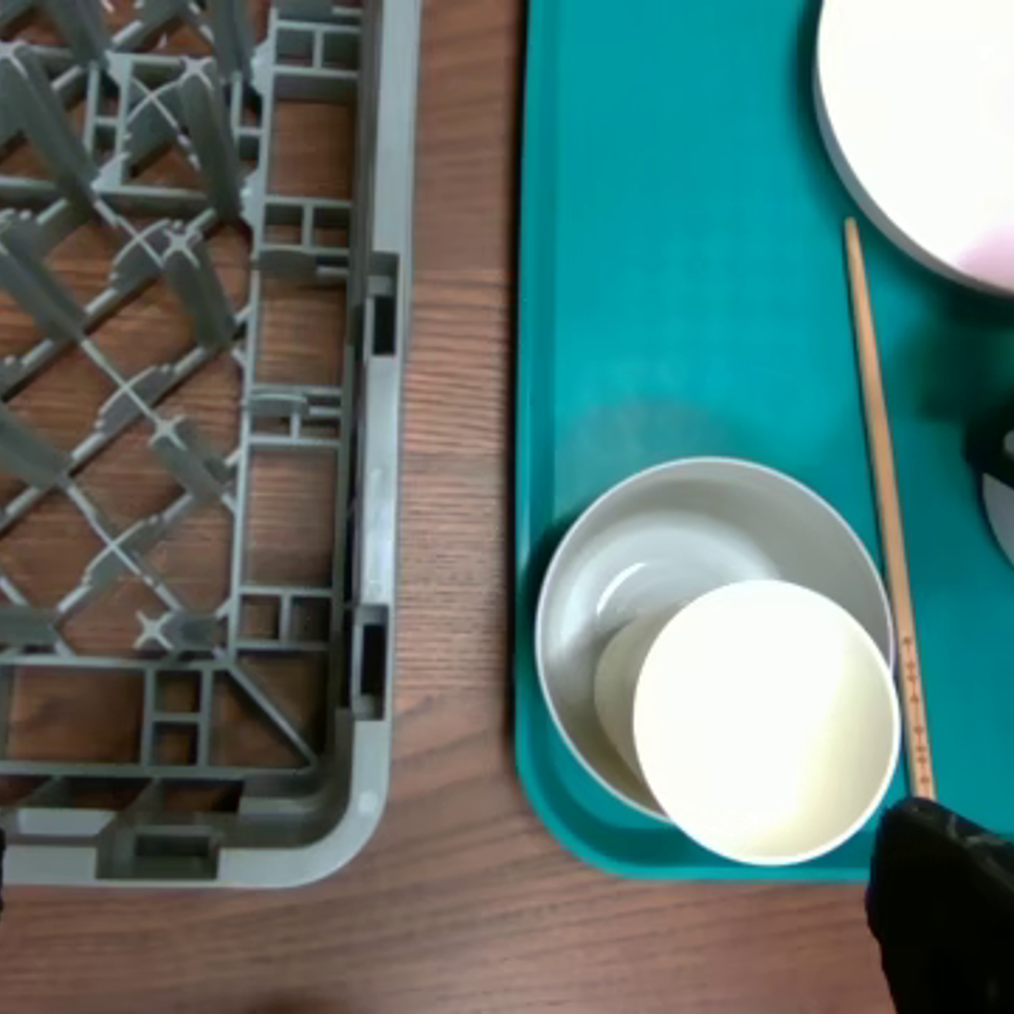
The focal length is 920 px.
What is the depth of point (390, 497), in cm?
23.7
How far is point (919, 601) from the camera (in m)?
0.352
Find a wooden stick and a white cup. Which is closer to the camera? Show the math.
Wooden stick: pixel (852, 238), depth: about 36.7 cm
White cup: pixel (747, 702), depth: about 25.1 cm
Depths: 25.1 < 36.7
Answer: white cup
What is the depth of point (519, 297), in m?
0.343
